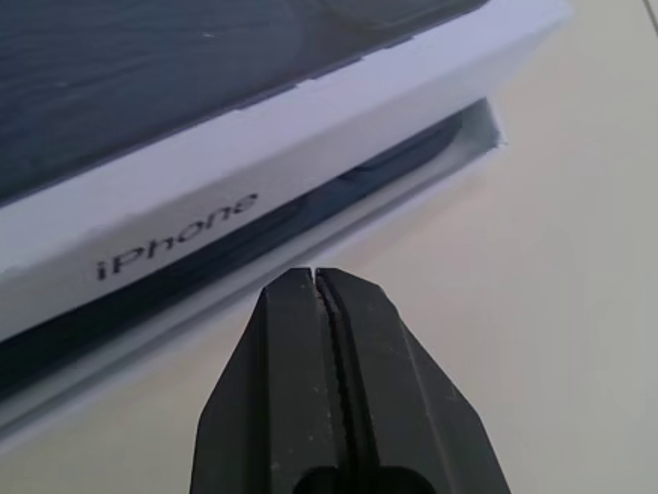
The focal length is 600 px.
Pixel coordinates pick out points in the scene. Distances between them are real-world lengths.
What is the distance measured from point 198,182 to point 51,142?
21 mm

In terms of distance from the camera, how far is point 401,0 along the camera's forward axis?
4.48 inches

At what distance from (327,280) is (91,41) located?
0.167 ft

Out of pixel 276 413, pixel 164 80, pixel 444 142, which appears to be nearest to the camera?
pixel 276 413

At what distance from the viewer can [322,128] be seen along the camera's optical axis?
9.9 cm

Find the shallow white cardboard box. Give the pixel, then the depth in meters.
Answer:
(285, 249), 0.130 meters

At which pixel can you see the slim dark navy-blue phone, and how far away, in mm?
(384,167), 145 mm

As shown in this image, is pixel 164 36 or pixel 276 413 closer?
pixel 276 413

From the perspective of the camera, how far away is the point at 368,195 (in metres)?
0.145

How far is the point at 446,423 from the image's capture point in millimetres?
67

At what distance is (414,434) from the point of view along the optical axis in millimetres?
63

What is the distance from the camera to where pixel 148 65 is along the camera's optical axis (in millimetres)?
89

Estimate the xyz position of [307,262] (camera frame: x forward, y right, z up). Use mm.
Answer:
(134, -5, -4)

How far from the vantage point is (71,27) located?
0.086 m

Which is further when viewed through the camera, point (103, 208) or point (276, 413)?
point (103, 208)

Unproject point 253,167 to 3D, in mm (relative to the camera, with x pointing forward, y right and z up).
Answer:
(93, -12, 12)

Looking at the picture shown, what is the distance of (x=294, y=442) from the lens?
0.061 meters

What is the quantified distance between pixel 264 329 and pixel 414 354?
0.75 inches

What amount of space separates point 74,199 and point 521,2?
4.02 inches
